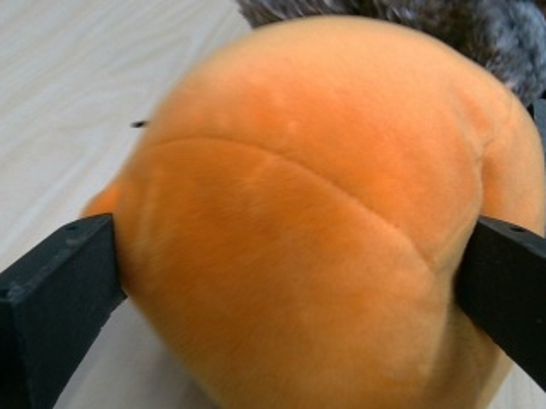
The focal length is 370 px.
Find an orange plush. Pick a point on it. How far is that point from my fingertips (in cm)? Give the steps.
Where the fingertips would meet: at (284, 229), depth ≈ 11.4 cm
Orange plush: at (301, 222), depth ≈ 7.5 cm
Ahead = object depth - fingertip depth = 7.5 - 11.4 = -3.9 cm
Right of the fingertips ≈ 0.0 cm
Down from the fingertips ≈ -0.4 cm
Distance = √(ahead² + right² + down²) = √((-3.9)² + 0.0² + (-0.4)²) = 3.9 cm
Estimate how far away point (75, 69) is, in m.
0.227
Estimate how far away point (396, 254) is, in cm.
7.5
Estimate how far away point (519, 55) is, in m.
0.119
